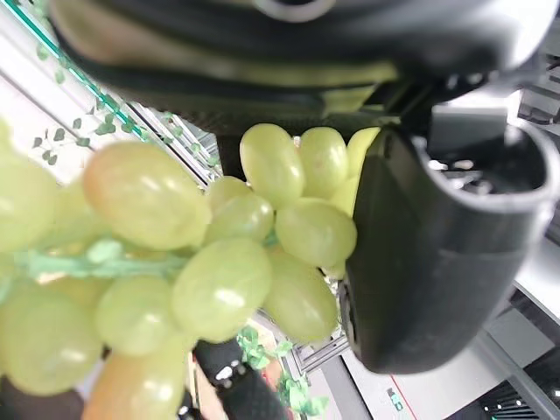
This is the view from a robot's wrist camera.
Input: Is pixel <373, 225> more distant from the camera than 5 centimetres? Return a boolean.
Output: True
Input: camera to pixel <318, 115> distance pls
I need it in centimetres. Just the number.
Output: 6.9
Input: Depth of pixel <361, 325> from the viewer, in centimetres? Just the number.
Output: 8.0
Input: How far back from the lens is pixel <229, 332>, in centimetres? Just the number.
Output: 7.7
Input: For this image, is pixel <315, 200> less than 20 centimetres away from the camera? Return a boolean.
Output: True
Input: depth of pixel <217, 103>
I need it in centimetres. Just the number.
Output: 6.0
